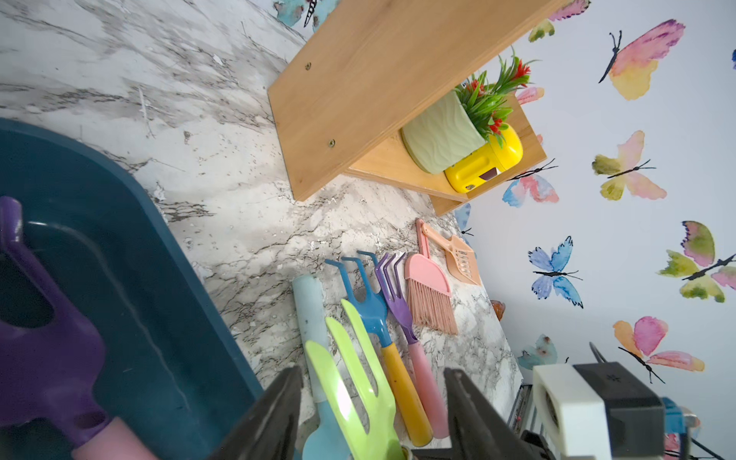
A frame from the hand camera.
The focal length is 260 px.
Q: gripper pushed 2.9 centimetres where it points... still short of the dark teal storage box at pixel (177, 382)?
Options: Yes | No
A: Yes
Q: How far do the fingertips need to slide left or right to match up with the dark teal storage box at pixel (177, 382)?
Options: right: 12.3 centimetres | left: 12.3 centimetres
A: left: 12.3 centimetres
